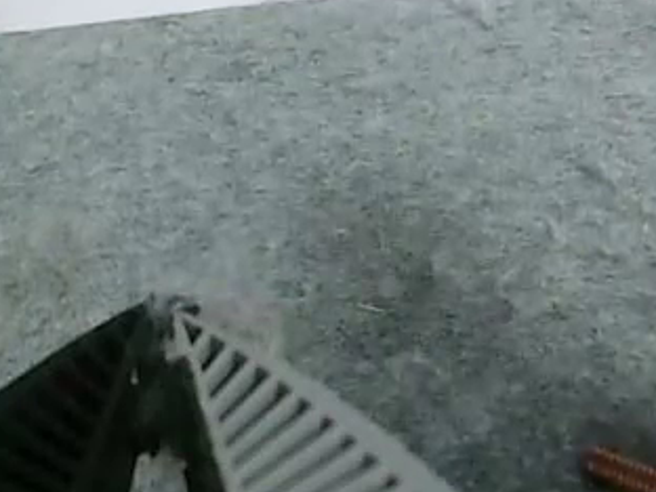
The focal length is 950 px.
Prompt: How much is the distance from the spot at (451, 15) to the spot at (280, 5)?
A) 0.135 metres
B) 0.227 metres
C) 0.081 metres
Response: C

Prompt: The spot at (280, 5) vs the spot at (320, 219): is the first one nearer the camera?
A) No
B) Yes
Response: A

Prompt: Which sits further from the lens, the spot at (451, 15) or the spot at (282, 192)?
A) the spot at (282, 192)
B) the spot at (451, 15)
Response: B

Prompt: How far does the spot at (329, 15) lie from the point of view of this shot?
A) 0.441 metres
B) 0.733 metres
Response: A

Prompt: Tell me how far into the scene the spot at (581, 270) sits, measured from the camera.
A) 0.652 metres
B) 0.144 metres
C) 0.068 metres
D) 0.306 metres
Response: D

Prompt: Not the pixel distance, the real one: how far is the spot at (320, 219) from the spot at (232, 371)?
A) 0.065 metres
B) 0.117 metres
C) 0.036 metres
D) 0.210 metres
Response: D

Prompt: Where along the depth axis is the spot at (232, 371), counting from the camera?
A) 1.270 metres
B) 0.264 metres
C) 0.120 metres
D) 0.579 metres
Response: C

